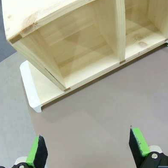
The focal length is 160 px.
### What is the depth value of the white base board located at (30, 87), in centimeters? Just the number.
50.9

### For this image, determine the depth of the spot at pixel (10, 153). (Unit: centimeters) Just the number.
131.6

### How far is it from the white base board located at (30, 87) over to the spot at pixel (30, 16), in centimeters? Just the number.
32.4

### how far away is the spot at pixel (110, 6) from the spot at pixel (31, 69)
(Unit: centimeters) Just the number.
36.4

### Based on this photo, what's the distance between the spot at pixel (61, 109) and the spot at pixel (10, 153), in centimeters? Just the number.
119.5

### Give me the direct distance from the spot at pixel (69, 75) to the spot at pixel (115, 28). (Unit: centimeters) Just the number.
21.4

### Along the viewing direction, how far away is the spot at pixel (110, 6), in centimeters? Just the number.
28.4

